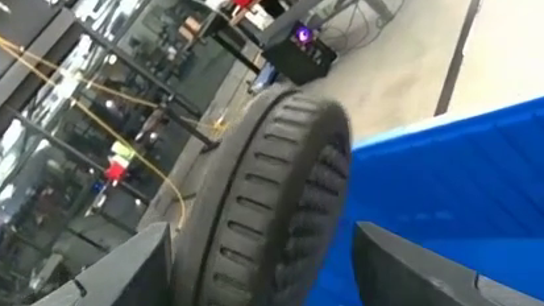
- how far sideways is the black slide at pixel 252,243 from the tool tip
Answer in millimeters.
- Left by 6 mm.
- Estimate the distance from the fingertips to the bin at pixel 513,186.
A. 280 mm B. 644 mm C. 425 mm D. 976 mm
- C. 425 mm
- Estimate how far from the lens the black slide at pixel 252,243 is.
A. 141 mm B. 84 mm
- B. 84 mm
